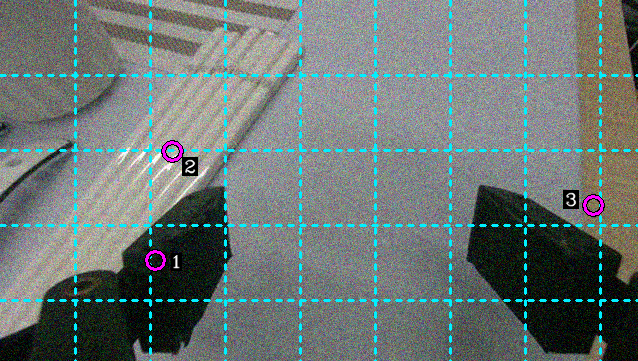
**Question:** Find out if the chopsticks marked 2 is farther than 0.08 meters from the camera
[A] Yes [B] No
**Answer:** [A]

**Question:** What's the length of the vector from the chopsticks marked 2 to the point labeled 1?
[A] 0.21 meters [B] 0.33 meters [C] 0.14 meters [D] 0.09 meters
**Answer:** [D]

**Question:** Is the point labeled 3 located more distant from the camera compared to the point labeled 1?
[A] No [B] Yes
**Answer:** [B]

